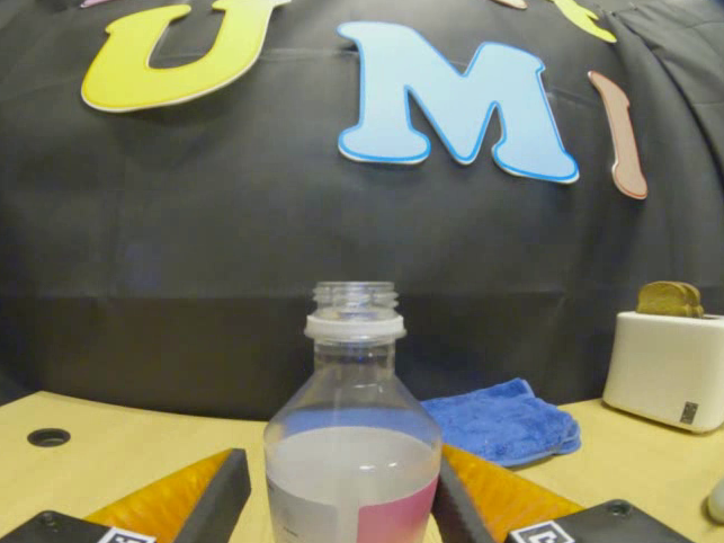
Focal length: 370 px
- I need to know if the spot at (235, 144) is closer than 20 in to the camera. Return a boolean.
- True
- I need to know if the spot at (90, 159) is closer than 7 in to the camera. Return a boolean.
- False
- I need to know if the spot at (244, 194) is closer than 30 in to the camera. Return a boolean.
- True
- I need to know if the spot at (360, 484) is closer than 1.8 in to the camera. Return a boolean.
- False
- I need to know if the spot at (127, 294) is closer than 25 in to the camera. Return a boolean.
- True
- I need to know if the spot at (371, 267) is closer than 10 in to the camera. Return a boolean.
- False
